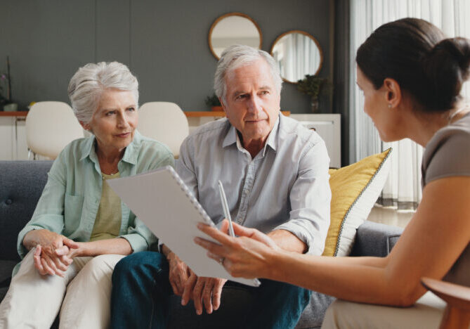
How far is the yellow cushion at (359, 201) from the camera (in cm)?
161.1
